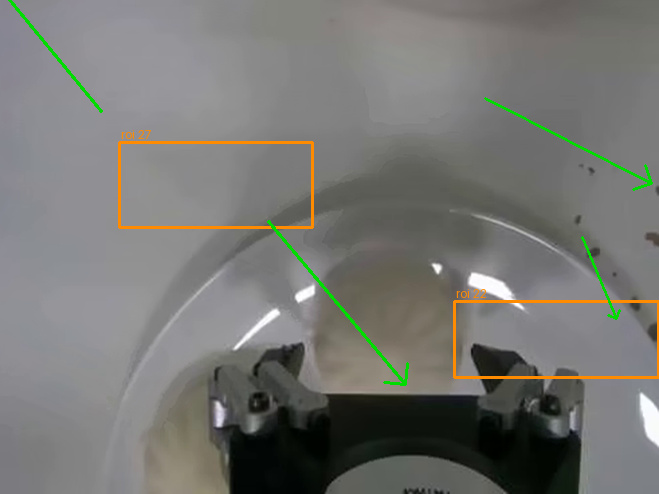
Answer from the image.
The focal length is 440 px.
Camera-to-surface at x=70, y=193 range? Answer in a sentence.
The surface at x=70, y=193 sits about 27cm away.

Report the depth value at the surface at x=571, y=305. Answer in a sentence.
That's 23cm.

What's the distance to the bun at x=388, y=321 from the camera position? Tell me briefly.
Roughly 24cm.

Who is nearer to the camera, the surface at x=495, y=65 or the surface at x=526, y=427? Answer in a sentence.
The surface at x=526, y=427 is closer to the camera.

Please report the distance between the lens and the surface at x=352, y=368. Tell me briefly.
Roughly 25cm.

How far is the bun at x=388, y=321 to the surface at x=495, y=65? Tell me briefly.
17cm or so.

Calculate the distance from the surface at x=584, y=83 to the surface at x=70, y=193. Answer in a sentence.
That's roughly 32cm.

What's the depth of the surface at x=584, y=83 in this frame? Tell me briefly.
Estimated at 26cm.

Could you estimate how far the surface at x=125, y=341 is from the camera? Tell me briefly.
Depth: 27cm.

